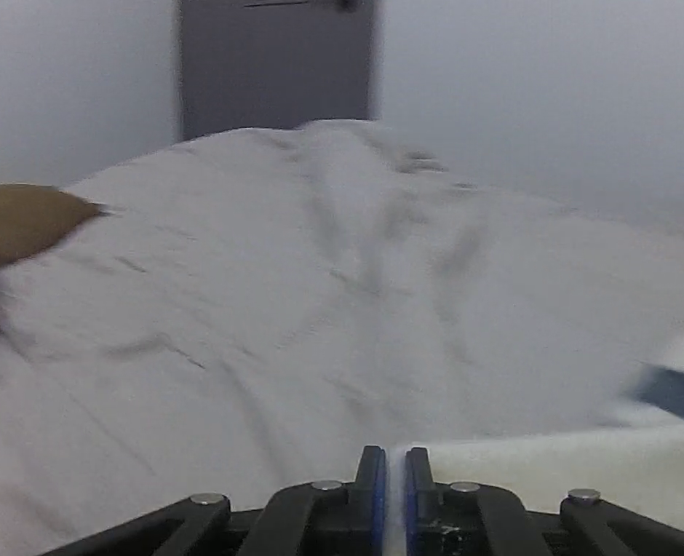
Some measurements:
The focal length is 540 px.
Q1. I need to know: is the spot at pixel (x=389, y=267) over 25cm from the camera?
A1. Yes

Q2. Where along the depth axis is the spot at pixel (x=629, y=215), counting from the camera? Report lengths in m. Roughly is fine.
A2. Along the camera's viewing axis, the spot at pixel (x=629, y=215) is 1.19m out.

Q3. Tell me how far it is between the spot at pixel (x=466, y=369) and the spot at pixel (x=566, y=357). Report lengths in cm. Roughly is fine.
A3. Going straight from the spot at pixel (x=466, y=369) to the spot at pixel (x=566, y=357) covers 10cm.

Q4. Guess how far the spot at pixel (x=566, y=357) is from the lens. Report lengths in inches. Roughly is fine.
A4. From the lens, the spot at pixel (x=566, y=357) is about 17in away.

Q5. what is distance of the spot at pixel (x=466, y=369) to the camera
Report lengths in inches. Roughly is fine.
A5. The depth of the spot at pixel (x=466, y=369) is 17in.

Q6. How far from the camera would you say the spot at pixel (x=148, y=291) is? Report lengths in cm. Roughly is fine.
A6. The distance from the camera to the spot at pixel (x=148, y=291) is 52cm.

